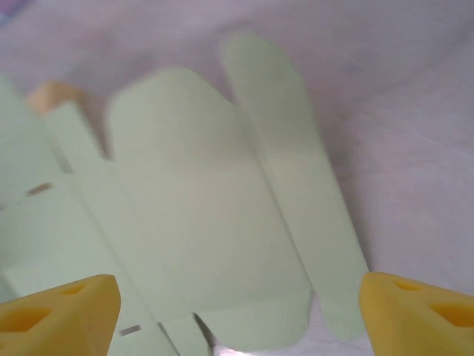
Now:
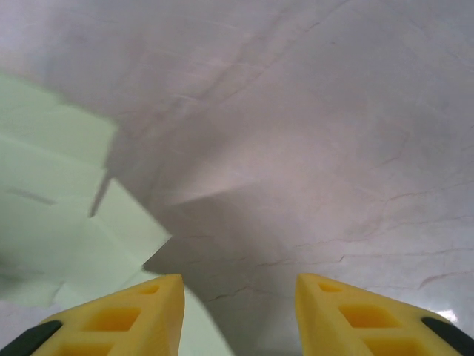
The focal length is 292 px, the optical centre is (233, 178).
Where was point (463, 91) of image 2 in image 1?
[431, 257]
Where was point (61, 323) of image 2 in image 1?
on the gripper
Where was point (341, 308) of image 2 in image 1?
on the gripper
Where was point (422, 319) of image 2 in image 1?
on the gripper
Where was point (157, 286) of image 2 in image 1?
on the gripper
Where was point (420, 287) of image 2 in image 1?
out of view
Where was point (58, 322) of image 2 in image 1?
on the gripper
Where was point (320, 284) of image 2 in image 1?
on the gripper
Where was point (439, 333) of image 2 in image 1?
on the gripper
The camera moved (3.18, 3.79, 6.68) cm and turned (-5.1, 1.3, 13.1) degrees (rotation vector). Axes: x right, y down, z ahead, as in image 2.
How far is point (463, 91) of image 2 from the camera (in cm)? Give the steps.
Match in image 1: (431, 257)
Lens distortion: small
With the camera's turn undone = (431, 257) rotated by (5.1, -1.3, -13.1) degrees = (428, 184)
Disparity in y = 184 - 91 = 93 px
Pixels from centre = 184 - 178 = 6 px
Depth = (focal length × move down - pixels from centre × move ahead) / disparity = (292 × 3.79 - 6 × 6.68) / 93 = (1106.68 - 40.08) / 93 = 1066.6 / 93 = 11.5 cm
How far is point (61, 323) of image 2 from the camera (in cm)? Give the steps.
Match in image 1: it moves with the camera, so can't triangulate
Estimated depth ≈ 6.3 cm
